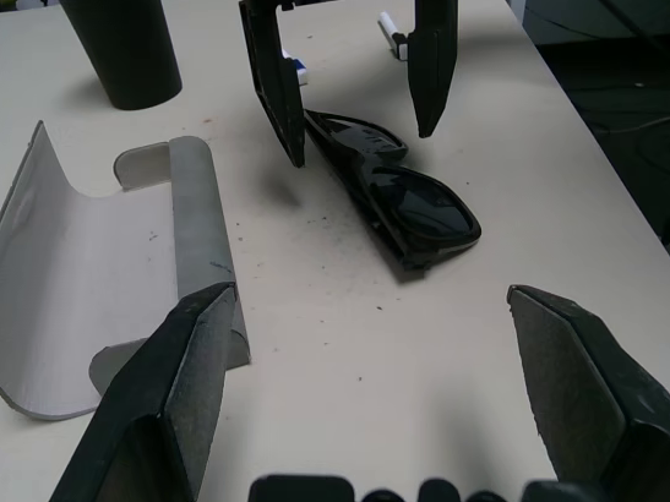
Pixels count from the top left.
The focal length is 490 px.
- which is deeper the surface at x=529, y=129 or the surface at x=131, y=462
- The surface at x=529, y=129
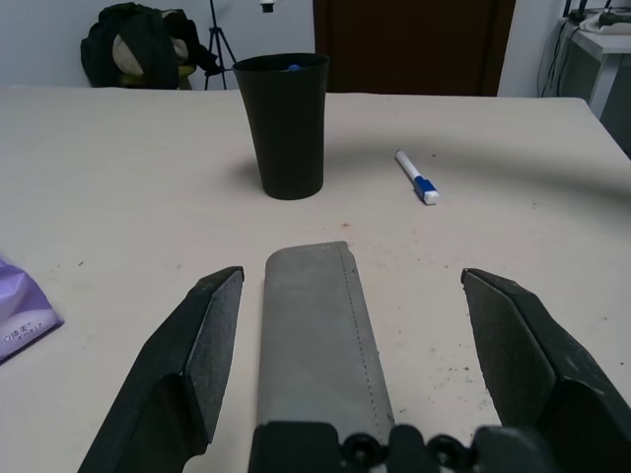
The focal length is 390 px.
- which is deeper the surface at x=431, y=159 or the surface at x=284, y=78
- The surface at x=431, y=159
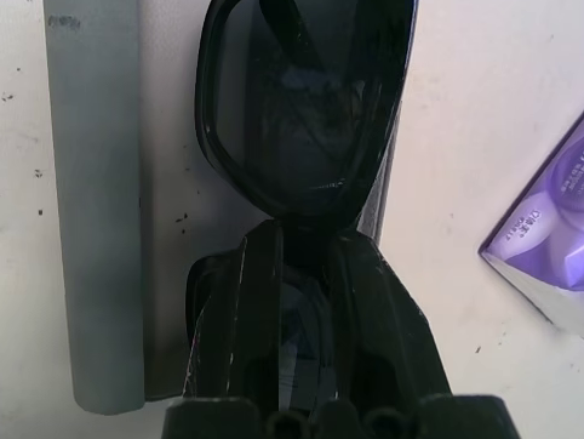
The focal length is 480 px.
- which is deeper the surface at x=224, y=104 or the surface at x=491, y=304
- The surface at x=491, y=304
